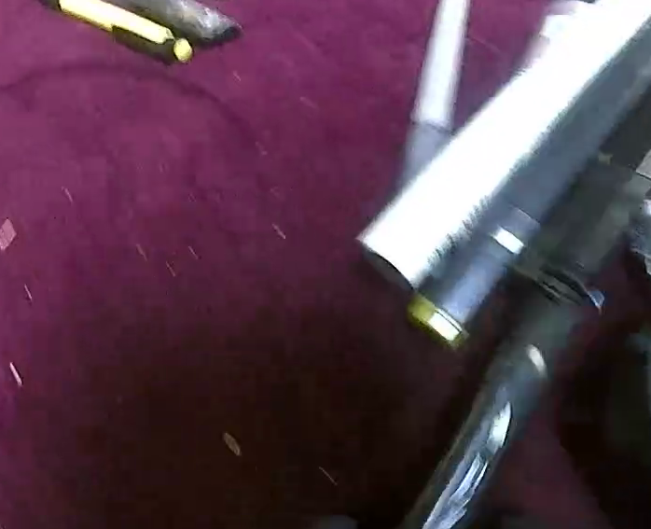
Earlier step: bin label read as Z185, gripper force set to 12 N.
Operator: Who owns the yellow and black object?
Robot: Can't tell from a photo.
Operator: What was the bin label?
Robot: The bin label was Z185.
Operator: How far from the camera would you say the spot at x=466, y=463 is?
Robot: 10.7 cm
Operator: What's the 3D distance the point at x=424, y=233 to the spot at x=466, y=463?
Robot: 5.1 cm
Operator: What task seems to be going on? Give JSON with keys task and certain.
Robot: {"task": "unclear, perhaps handling items on a dark red surface", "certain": false}
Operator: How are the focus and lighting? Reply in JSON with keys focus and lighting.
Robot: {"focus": "blurry", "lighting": "uneven, with bright glare and dark shadows"}
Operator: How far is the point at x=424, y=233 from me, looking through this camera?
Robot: 12.8 cm
